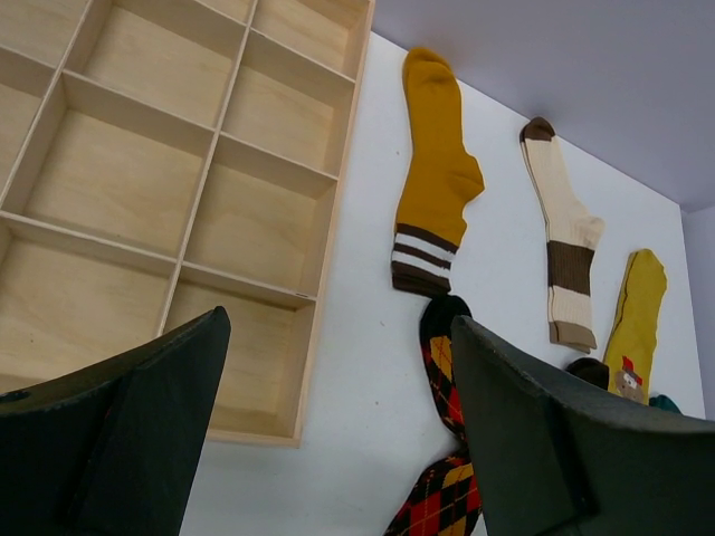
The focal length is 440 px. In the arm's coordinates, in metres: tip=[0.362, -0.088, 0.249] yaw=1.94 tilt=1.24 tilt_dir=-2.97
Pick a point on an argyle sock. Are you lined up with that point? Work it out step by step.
Argyle sock: pixel (442, 505)
Where the gripper would land if lowered straight down: (203, 368)
Gap right in the picture ≈ 0.224 m
Gap up in the picture ≈ -0.114 m
Picture right, in the arm's axes = (cos(yaw), sin(yaw)) = (cos(1.94), sin(1.94)) = (-0.361, 0.933)
Picture up, in the arm's axes = (-sin(yaw), cos(yaw)) = (-0.933, -0.361)
Move = gap right * picture right + gap up * picture up = 0.224 * (-0.361, 0.933) + (-0.114) * (-0.933, -0.361) = (0.025, 0.250) m
New position = tip + move = (0.362, -0.088) + (0.025, 0.250) = (0.387, 0.162) m
Length of the move = sqrt(0.025^2 + 0.250^2) = 0.251 m
Lined up (within 0.02 m)? 0.251 >= 0.02, so no
